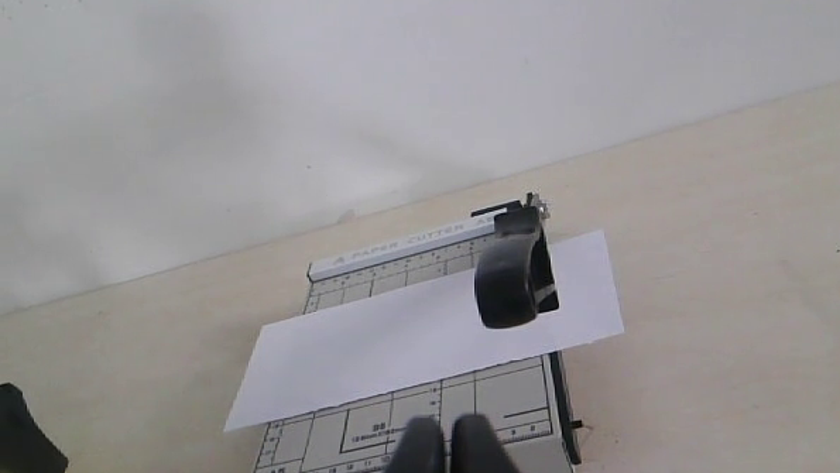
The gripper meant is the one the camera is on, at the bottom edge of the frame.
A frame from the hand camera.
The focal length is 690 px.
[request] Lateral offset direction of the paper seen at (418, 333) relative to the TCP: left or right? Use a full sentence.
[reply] To reach the paper, the hand has to go left.
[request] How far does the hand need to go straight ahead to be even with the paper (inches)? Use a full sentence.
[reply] In the pointing direction, the distance still to close between the jaws and the paper is 11.9 inches.
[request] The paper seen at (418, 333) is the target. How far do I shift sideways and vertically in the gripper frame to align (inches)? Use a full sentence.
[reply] To center the paper seen at (418, 333) on the tool axis, the gripper moves 0.6 inches left and 4.6 inches down.
